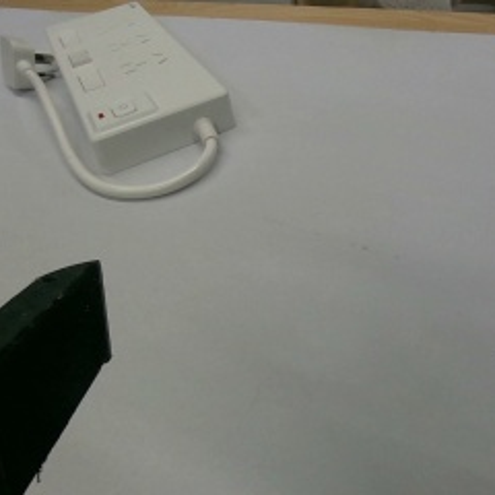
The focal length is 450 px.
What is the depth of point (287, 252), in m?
0.21
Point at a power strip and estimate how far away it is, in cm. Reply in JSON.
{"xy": [141, 87], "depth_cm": 28.4}
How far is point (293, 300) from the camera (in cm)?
18.8
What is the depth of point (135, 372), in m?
0.17
